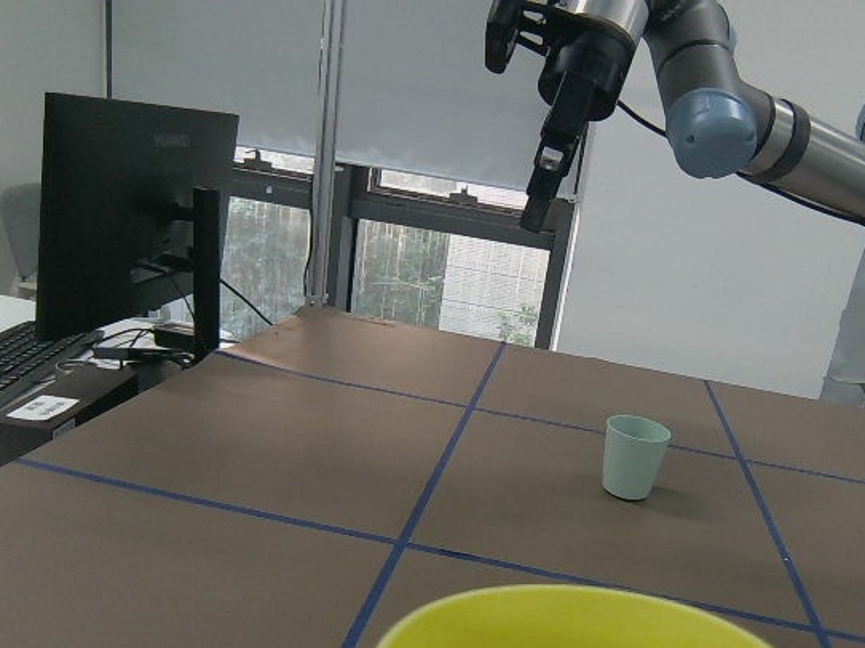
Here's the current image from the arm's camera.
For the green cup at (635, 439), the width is 67mm.
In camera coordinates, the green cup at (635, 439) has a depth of 854mm.
